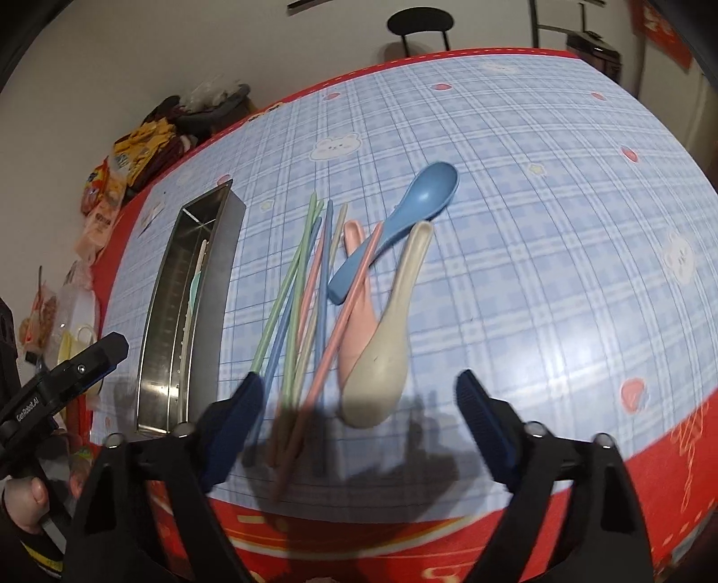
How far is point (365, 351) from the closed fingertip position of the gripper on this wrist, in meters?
0.036

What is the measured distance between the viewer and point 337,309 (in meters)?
0.209

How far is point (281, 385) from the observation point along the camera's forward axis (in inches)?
7.79

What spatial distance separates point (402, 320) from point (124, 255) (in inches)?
23.21

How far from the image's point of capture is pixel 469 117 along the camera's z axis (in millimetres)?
252

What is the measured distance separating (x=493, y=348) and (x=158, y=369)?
0.309 metres

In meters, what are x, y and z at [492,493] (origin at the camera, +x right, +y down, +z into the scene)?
(0.084, 0.120, 0.124)

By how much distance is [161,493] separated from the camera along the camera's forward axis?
0.625 ft

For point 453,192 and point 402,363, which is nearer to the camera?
point 402,363

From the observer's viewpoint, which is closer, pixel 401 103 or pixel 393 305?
pixel 393 305

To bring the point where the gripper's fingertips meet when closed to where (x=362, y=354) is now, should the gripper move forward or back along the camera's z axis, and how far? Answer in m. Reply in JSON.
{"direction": "forward", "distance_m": 0.035}

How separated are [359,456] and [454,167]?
230mm

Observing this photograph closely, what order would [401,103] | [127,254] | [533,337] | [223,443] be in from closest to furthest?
[223,443] < [533,337] < [401,103] < [127,254]

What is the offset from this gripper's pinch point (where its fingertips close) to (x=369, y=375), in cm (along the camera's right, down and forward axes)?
(0.6, 0.8, 2.7)

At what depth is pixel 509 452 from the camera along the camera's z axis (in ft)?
0.204

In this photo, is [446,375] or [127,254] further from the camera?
[127,254]

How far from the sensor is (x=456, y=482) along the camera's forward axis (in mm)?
135

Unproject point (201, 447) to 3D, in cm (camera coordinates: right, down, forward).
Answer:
(-4.6, 4.4, 6.4)

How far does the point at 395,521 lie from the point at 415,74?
0.551 metres

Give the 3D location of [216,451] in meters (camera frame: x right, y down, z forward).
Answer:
(-0.042, 0.046, 0.066)

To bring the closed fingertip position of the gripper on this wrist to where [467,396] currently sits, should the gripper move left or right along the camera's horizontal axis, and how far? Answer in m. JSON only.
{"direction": "right", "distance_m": 0.041}

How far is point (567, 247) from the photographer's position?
0.166 meters

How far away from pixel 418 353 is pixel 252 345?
13.8cm

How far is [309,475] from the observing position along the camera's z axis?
16.5 cm

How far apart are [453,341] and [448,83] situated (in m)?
0.372

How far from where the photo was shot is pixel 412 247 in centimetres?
19.5

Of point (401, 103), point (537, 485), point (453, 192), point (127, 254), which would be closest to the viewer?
point (537, 485)
